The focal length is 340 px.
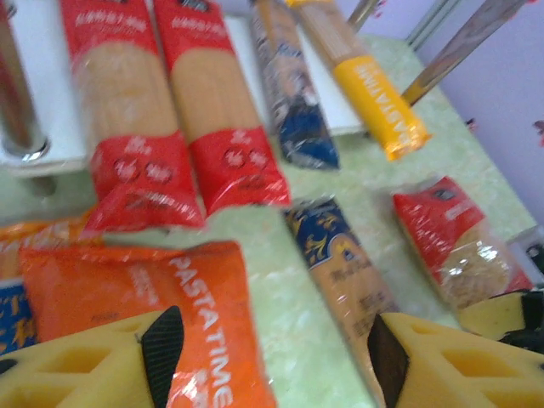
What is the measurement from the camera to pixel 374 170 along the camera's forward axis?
51.5 cm

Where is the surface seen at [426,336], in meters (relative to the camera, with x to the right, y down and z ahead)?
(0.034, 0.029, 0.073)

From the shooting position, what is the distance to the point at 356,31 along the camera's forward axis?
21.01 inches

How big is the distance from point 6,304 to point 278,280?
23.1 centimetres

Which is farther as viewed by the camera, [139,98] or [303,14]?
[303,14]

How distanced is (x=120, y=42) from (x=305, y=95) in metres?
0.190

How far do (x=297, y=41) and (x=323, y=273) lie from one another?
0.947 feet

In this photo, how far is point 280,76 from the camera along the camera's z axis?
37.2 centimetres

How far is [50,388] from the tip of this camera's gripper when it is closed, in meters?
0.055

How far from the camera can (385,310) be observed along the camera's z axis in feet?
1.179

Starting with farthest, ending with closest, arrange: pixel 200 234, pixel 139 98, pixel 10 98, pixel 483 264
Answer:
1. pixel 483 264
2. pixel 200 234
3. pixel 139 98
4. pixel 10 98

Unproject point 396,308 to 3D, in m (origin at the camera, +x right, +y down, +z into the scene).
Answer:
(0.137, 0.116, 0.367)

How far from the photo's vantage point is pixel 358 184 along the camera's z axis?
484mm

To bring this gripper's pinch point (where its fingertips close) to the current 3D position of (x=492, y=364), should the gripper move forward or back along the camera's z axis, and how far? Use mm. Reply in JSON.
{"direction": "back", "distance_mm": 29}

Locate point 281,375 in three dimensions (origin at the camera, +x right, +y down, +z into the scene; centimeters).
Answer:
(0.9, 16.1, 31.2)

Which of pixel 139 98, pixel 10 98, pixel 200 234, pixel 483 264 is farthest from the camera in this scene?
pixel 483 264

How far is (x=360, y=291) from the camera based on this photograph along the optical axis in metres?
0.359

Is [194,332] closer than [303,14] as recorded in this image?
Yes

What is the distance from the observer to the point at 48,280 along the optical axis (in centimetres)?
21.5

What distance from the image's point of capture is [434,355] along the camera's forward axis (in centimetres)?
6.5

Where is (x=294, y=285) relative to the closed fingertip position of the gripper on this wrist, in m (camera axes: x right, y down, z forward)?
(0.023, 0.059, 0.268)

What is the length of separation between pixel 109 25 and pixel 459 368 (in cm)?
37.0

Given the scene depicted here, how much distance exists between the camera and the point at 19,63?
19.5 centimetres

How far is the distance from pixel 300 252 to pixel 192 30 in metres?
0.272

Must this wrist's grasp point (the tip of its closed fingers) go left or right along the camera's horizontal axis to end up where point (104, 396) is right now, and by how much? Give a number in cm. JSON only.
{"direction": "left", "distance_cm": 2.9}

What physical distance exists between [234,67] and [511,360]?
355 millimetres

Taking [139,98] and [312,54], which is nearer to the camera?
[139,98]
